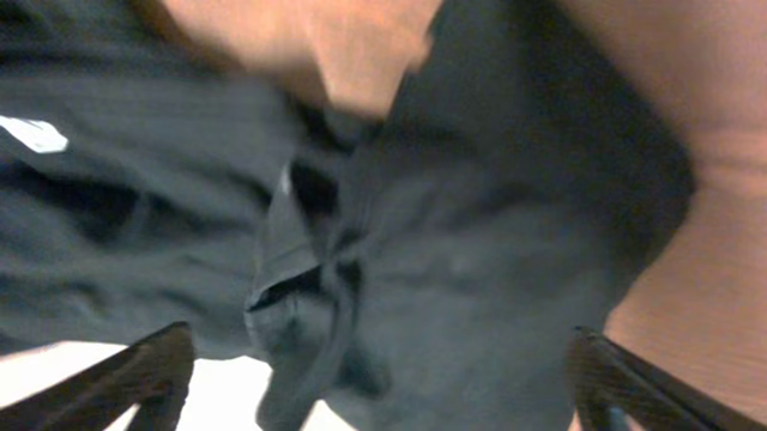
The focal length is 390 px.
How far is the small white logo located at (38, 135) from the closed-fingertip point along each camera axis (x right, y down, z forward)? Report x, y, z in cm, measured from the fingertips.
(-16.9, -7.3, 9.6)
